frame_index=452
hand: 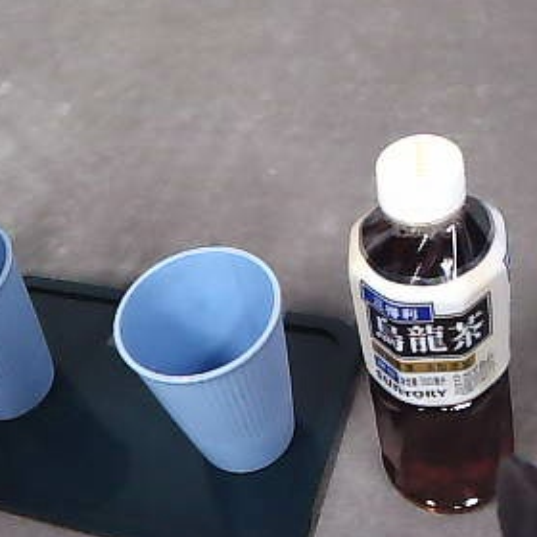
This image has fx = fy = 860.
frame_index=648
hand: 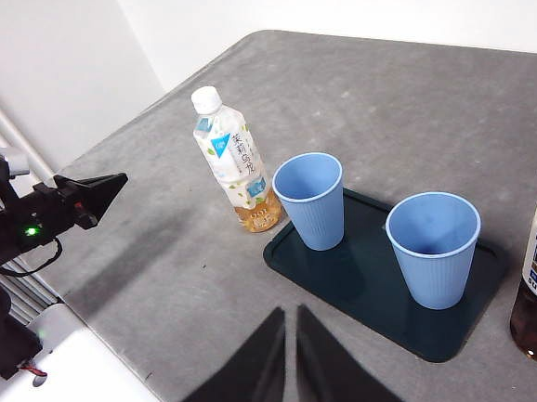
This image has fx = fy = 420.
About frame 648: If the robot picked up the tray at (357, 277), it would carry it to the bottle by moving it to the left in the frame.
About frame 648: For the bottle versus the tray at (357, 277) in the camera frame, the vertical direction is up.
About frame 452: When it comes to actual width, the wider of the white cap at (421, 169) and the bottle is the bottle.
